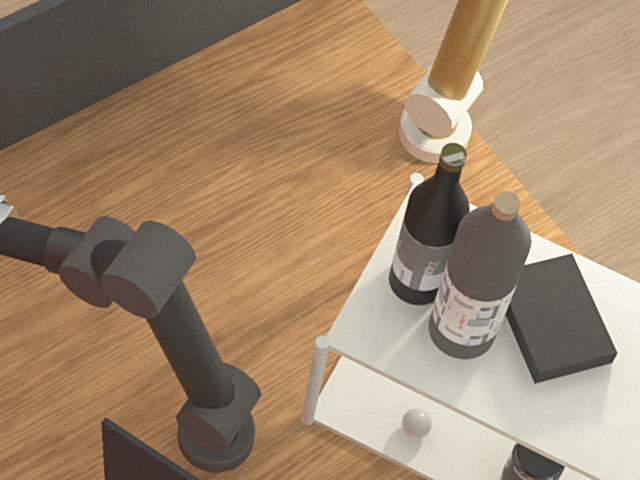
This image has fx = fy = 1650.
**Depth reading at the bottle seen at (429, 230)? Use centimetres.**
198 centimeters

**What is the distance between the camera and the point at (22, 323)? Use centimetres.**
234 centimeters

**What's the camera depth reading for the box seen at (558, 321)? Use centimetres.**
211 centimeters

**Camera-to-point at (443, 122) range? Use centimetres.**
245 centimeters

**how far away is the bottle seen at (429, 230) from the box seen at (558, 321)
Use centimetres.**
25 centimeters

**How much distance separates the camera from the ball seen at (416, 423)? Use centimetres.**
226 centimeters

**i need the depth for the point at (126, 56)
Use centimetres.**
249 centimeters

